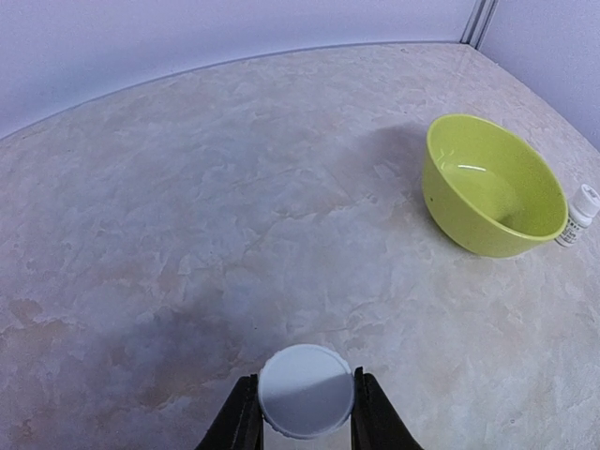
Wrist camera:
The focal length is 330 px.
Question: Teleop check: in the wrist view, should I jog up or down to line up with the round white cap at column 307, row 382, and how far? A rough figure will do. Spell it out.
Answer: up: one centimetre

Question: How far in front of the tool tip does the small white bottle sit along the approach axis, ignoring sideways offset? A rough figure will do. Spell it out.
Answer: twelve centimetres

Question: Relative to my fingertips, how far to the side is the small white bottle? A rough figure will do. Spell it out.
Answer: right: twenty-two centimetres

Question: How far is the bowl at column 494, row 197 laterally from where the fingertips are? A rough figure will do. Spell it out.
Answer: right: fifteen centimetres

